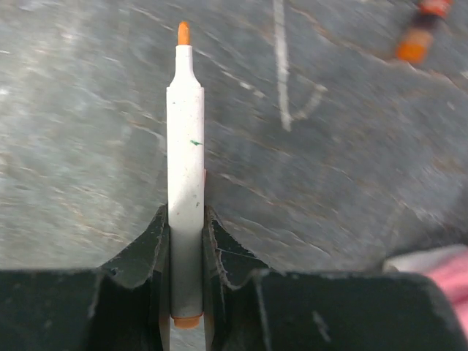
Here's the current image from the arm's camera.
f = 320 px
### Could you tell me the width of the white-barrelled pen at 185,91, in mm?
12 mm

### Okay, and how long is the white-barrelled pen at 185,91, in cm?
10.6 cm

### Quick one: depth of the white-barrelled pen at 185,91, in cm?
10.3 cm

